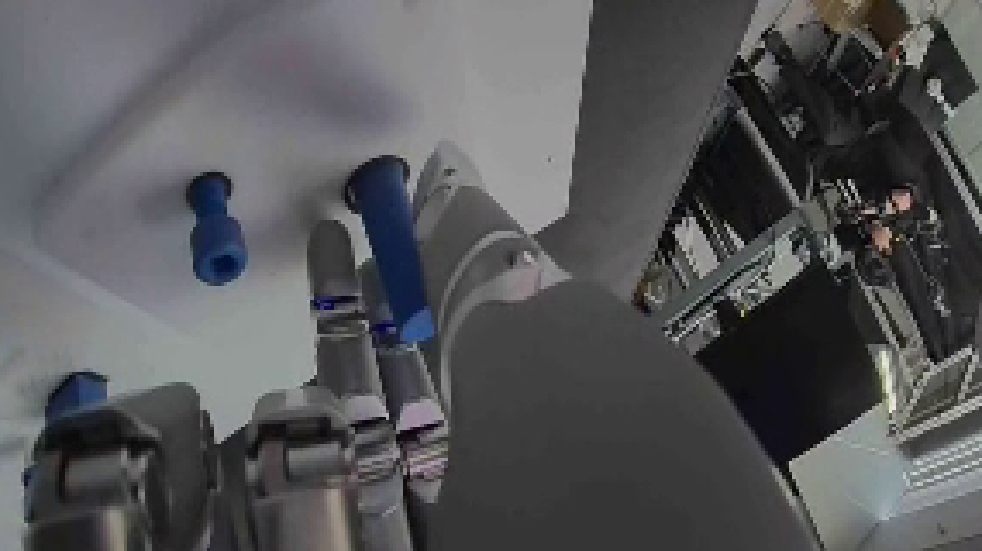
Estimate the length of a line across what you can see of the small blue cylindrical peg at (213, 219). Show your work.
Physical size: about 2.4 cm
Opposite edges: (206, 173), (224, 285)
Apparent size = sqrt((224 - 206)^2 + (285 - 173)^2) = 113 px
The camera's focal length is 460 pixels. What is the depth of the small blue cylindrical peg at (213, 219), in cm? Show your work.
Depth = focal length * physical size / apparent size = 460 * 2.4 / 113 = 9.8 cm
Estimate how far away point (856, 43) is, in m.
2.032
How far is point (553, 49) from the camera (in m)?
0.144
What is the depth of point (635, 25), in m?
0.159
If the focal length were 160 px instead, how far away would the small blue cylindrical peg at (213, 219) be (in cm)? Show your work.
Depth = focal length * physical size / apparent size = 160 * 2.4 / 113 = 3.4 cm
